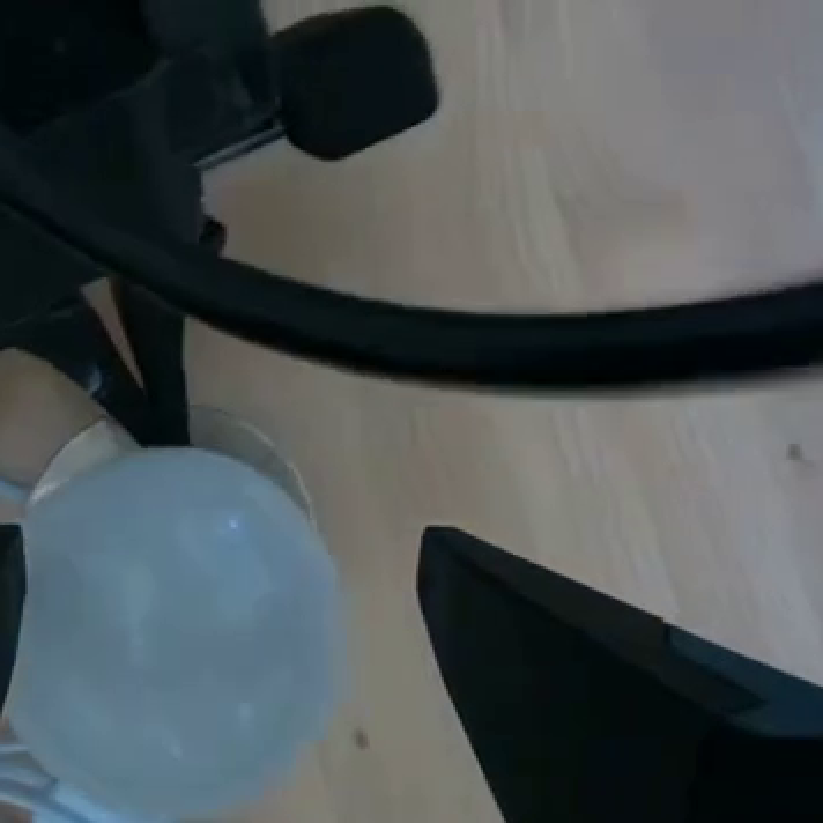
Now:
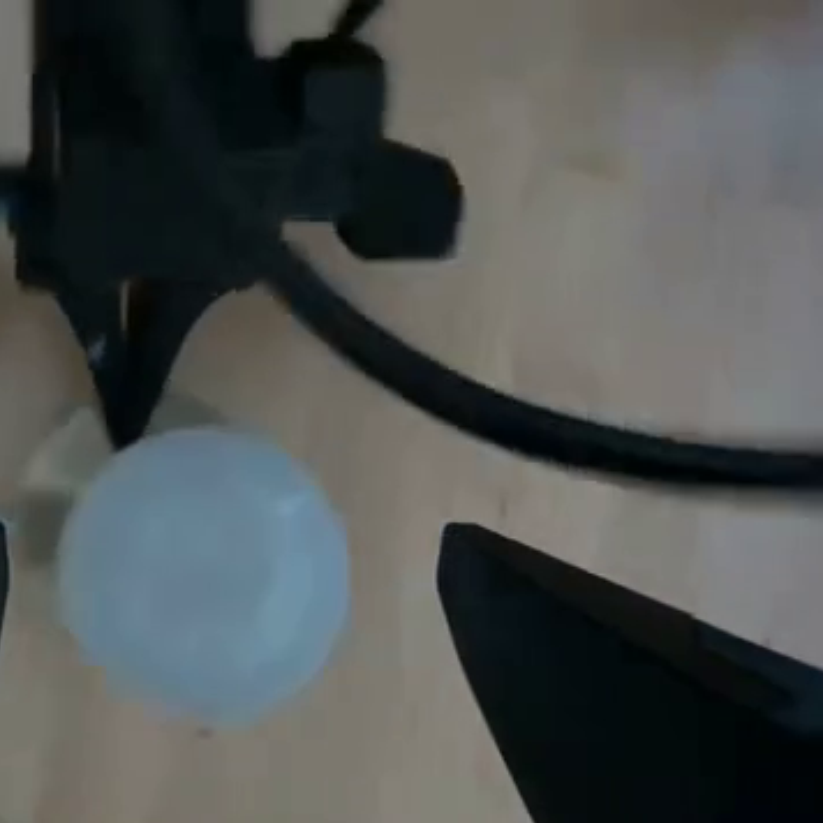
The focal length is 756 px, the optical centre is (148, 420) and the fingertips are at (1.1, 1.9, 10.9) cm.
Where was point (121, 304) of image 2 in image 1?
[104, 316]
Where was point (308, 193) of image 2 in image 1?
[200, 119]
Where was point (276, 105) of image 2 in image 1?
[120, 32]
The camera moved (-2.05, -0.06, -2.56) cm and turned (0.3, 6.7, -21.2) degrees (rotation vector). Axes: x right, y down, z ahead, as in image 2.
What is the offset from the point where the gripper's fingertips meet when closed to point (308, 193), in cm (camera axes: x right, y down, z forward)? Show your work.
Same point in image 1: (200, 119)
Lens distortion: small
Corrected for the turn = (200, 119) rotated by (-0.3, -6.7, 21.2) degrees = (217, 149)
Parallax in x = 217 − 308 = -91 px
Pixels from centre = 217 − 148 = 69 px
Depth = (focal length × move right − pixels from centre × move ahead) ÷ parallax = (756 × (-2.05) − 69 × (-2.56)) ÷ (-91) = (-1549.8 − (-176.64)) ÷ (-91) = -1373.16 ÷ (-91) = 15.1 cm
Right of the camera = (x − centre x) × depth ÷ focal length = (308 − 148) × 15.1 ÷ 756 = 3.2 cm
Down from the camera = (y − centre y) × depth ÷ focal length = (193 − 420) × 15.1 ÷ 756 = -4.5 cm
From the fingertips = (right, down, depth) − fingertips = (3.2, -4.5, 15.1) − (1.1, 1.9, 10.9) = (2.1, -6.4, 4.2) cm
Between the fingers? no
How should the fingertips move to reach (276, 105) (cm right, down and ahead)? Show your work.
Same point in image 1: (120, 32)
Lens distortion: small
Corrected for the turn = (120, 32) rotated by (-0.3, -6.7, 21.2) degrees = (175, 37)
Parallax in x = 175 − 276 = -101 px
Pixels from centre = 175 − 148 = 27 px
Depth = (focal length × move right − pixels from centre × move ahead) ÷ parallax = (756 × (-2.05) − 27 × (-2.56)) ÷ (-101) = (-1549.8 − (-69.12)) ÷ (-101) = -1480.68 ÷ (-101) = 14.7 cm
Right of the camera = (x − centre x) × depth ÷ focal length = (276 − 148) × 14.7 ÷ 756 = 2.5 cm
Down from the camera = (y − centre y) × depth ÷ focal length = (105 − 420) × 14.7 ÷ 756 = -6.1 cm
From the fingertips = (right, down, depth) − fingertips = (2.5, -6.1, 14.7) − (1.1, 1.9, 10.9) = (1.4, -8.0, 3.8) cm
Between the fingers? no
